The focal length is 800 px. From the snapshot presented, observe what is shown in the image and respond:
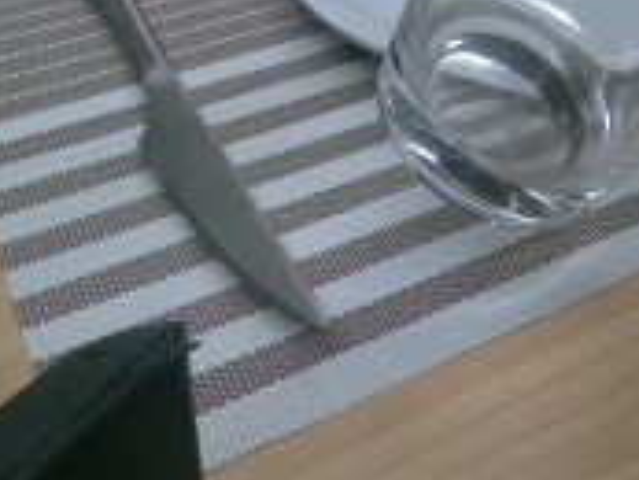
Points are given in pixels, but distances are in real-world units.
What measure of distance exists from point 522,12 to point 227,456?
11.2cm

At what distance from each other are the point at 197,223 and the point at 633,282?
0.392ft

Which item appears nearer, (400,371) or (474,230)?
(400,371)

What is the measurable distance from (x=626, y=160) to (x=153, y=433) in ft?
0.447

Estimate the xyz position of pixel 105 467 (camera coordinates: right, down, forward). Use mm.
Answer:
(-19, 20, 75)

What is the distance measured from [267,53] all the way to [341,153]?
2.42 inches

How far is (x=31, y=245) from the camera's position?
233 mm

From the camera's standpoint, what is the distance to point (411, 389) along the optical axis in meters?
0.185

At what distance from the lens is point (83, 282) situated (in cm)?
22.1

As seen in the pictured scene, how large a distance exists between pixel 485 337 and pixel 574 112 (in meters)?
0.060

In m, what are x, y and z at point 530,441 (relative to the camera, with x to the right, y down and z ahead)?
(0.047, 0.045, 0.171)

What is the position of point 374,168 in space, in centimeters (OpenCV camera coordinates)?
(1.7, -2.1, 24.2)

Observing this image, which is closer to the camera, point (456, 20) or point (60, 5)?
point (456, 20)

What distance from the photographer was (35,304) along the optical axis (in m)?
0.217

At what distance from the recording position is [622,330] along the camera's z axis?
190mm

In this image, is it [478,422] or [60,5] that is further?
[60,5]

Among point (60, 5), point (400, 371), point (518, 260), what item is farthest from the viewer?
point (60, 5)

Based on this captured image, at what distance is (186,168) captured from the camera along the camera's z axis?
24.3 cm

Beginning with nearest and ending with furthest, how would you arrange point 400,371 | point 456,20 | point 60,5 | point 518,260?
point 456,20, point 400,371, point 518,260, point 60,5

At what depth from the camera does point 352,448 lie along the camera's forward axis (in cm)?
17.6

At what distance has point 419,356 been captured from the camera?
0.191 metres

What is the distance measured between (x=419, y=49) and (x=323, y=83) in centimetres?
10.1

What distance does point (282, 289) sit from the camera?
20.2 centimetres
